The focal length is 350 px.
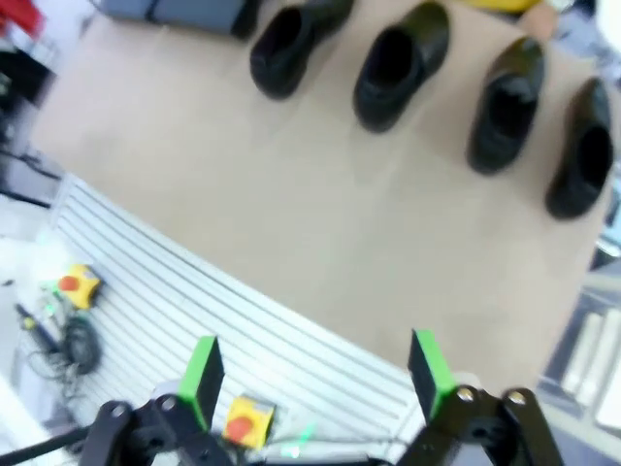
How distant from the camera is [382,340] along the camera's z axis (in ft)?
1.509

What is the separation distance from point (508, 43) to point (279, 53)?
385mm

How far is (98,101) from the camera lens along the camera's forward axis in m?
0.625

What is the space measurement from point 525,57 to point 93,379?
3.574 feet

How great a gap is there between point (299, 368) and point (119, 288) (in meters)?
0.444

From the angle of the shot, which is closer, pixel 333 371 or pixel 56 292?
pixel 333 371

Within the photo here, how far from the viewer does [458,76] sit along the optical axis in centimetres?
47.6

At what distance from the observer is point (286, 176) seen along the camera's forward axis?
51.3cm

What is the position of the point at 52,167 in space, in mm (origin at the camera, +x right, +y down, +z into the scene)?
(-1670, -469, 1820)

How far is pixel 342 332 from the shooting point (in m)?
0.472

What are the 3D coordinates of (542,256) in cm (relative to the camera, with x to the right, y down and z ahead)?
(32.8, 2.4, 42.4)

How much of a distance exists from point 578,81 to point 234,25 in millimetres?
592

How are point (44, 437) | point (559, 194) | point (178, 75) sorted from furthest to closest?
point (44, 437) → point (178, 75) → point (559, 194)

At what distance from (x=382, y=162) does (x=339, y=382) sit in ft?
1.257

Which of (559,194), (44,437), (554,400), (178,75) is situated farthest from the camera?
(554,400)

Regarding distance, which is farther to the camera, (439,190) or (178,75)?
(178,75)

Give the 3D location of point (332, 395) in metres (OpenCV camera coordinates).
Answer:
(0.039, 0.279, 0.592)

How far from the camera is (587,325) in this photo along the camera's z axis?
96.9 centimetres

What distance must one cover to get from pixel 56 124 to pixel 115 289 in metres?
0.424

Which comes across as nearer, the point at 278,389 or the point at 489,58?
the point at 489,58

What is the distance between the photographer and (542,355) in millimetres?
407

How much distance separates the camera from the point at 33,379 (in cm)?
74.9

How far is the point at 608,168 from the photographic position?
13.53 inches
